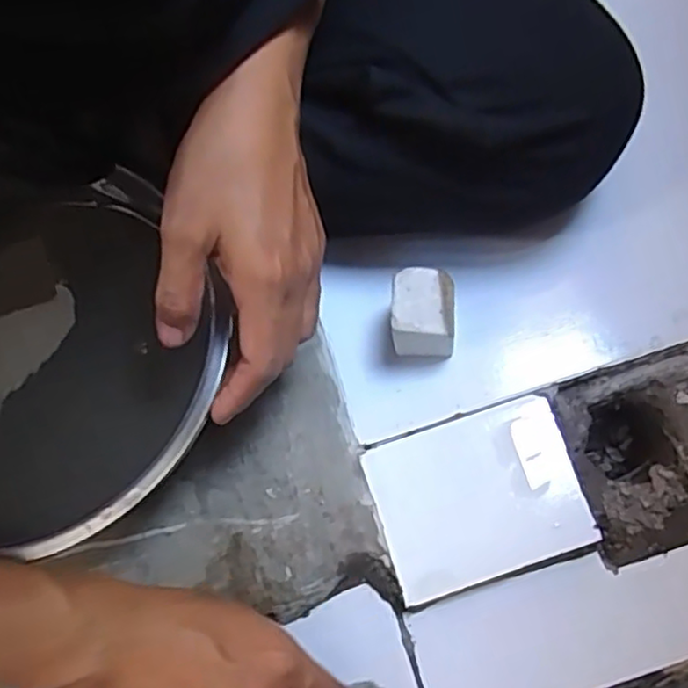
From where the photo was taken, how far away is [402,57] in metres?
0.34

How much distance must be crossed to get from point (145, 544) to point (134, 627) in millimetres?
92

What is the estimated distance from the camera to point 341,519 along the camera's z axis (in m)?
0.41

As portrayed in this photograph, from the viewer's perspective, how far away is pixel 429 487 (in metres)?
0.41

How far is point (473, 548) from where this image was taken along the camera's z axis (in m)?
0.40

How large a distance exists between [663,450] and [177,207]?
348 millimetres

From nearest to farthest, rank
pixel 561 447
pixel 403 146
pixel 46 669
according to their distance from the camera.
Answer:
pixel 46 669, pixel 403 146, pixel 561 447

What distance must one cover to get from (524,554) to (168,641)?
0.19 m

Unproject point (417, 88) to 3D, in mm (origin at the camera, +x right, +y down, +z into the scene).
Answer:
(36, -123, 335)

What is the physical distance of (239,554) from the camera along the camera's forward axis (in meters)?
0.41

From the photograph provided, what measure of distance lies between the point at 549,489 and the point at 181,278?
0.776 ft

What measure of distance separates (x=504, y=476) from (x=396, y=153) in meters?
0.20

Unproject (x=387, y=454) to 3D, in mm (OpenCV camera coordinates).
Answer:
(27, 67, 417)

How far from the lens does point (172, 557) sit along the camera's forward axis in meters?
0.41

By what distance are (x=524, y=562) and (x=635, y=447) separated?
0.588 ft

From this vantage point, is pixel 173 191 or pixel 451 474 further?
pixel 451 474

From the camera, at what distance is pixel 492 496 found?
0.40m

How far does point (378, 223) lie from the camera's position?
0.40 meters

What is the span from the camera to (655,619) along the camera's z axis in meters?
0.38

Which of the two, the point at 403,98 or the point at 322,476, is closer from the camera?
the point at 403,98

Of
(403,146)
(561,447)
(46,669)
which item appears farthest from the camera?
(561,447)

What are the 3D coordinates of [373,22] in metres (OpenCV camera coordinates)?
(0.015, -0.158, 0.344)

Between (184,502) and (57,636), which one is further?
(184,502)
